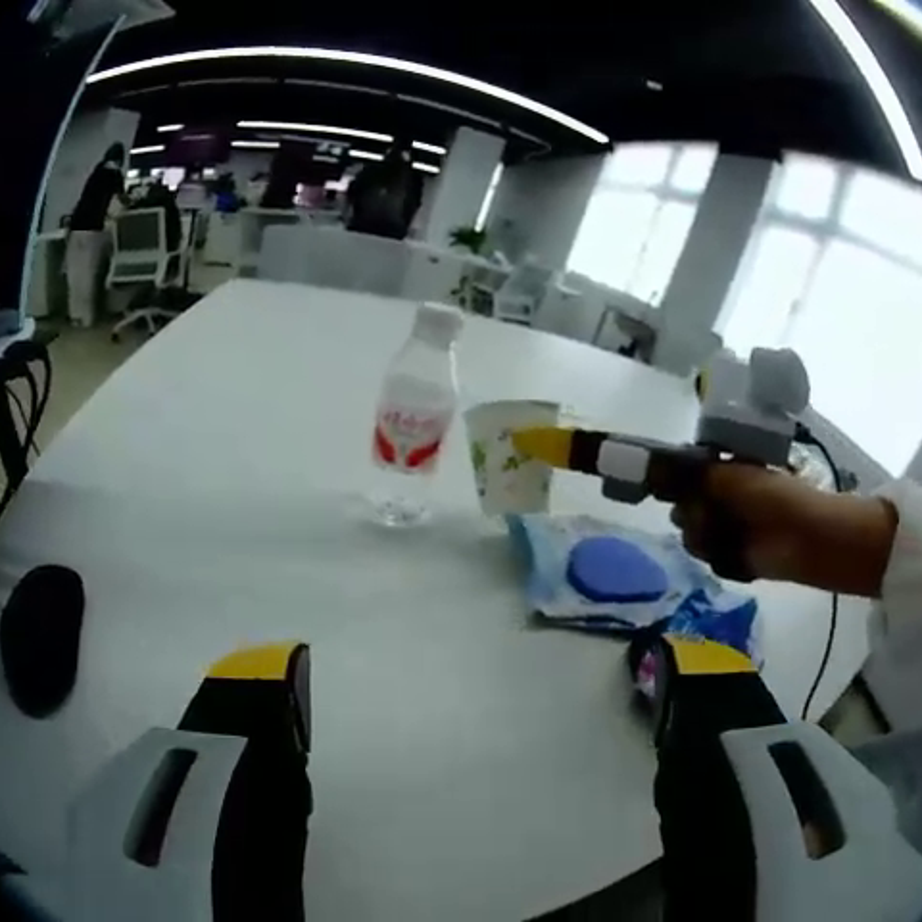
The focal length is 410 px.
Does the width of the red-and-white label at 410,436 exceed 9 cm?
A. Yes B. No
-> B.
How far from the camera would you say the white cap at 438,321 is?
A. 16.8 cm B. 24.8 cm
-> B.
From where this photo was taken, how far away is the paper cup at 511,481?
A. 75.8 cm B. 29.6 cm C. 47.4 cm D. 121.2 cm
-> B.
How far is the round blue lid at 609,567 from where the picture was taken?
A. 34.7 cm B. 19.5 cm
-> A.
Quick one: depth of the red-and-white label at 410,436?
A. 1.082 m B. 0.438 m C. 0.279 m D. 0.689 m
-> C.
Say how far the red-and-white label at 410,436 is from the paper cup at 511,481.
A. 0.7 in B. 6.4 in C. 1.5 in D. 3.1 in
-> D.
